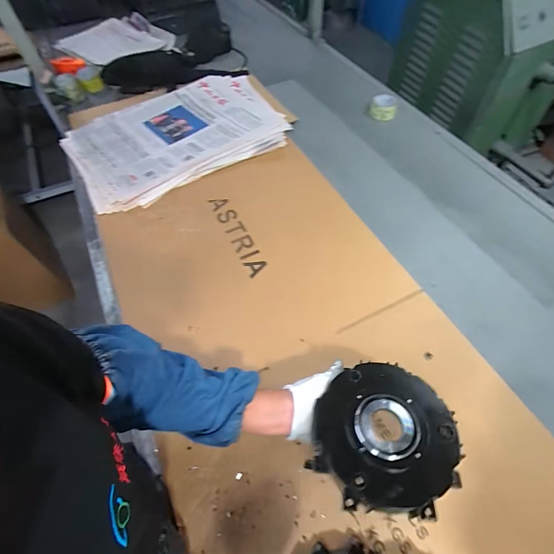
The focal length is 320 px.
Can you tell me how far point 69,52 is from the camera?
120.7 cm

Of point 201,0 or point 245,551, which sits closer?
point 245,551

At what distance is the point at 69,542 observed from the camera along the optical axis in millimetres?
192

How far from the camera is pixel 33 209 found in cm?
163.0

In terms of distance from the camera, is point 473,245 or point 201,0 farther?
point 201,0

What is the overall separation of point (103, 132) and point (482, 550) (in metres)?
1.242

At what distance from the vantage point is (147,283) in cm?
73.6

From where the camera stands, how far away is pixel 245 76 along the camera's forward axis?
3.633 ft

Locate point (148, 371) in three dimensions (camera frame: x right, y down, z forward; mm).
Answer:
(-144, 106, 358)

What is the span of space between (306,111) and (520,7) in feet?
1.960

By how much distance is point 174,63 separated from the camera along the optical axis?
3.657 ft

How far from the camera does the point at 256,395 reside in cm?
42.9

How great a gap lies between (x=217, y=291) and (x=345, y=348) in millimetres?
294

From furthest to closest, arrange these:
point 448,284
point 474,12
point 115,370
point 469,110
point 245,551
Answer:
point 469,110 > point 474,12 > point 448,284 > point 245,551 > point 115,370

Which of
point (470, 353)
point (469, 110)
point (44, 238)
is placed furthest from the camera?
point (44, 238)

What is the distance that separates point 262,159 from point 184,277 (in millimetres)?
413

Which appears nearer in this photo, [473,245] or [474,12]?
[473,245]

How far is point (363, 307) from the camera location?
666 mm

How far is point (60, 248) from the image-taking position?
160.9 centimetres

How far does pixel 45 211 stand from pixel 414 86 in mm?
1799

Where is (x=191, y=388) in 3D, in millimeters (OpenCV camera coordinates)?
(-107, 140, 400)

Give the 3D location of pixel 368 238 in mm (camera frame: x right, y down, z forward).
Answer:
(218, -92, 764)

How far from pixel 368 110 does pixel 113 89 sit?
853 mm
